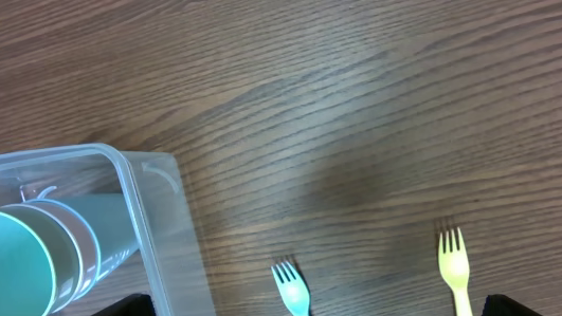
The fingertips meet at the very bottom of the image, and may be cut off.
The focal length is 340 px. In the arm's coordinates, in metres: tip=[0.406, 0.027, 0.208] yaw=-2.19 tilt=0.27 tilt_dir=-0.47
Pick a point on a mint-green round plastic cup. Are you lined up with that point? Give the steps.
Mint-green round plastic cup: at (15, 267)
Spot straight below the gripper: (323, 190)
Error right in the picture ≈ -0.190 m
Error up in the picture ≈ -0.033 m
Picture right, in the arm's axes = (cos(yaw), sin(yaw)) = (cos(-2.19), sin(-2.19)) = (-0.580, -0.814)
Picture up, in the arm's axes = (-sin(yaw), cos(yaw)) = (0.814, -0.580)
Move = error right · picture right + error up · picture up = -0.190 · (-0.580, -0.814) + (-0.033) · (0.814, -0.580) = (0.083, 0.174) m
Target = tip + move = (0.406, 0.027) + (0.083, 0.174) = (0.489, 0.201) m
Distance to move = √(0.083² + 0.174²) = 0.193 m
Lined up (within 0.02 m)? 0.193 ≥ 0.02, so no
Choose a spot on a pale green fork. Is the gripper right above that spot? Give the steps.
Pale green fork: at (453, 258)
Spot straight below the gripper: (323, 190)
Error right in the picture ≈ 0.115 m
Error up in the picture ≈ -0.058 m
Picture right, in the arm's axes = (cos(yaw), sin(yaw)) = (cos(-2.19), sin(-2.19)) = (-0.580, -0.814)
Picture up, in the arm's axes = (-sin(yaw), cos(yaw)) = (0.814, -0.580)
Move = error right · picture right + error up · picture up = 0.115 · (-0.580, -0.814) + (-0.058) · (0.814, -0.580) = (-0.114, -0.060) m
Target = tip + move = (0.406, 0.027) + (-0.114, -0.060) = (0.292, -0.033) m
Distance to move = √((-0.114)² + (-0.060)²) = 0.129 m
Lined up (within 0.02 m)? 0.129 ≥ 0.02, so no
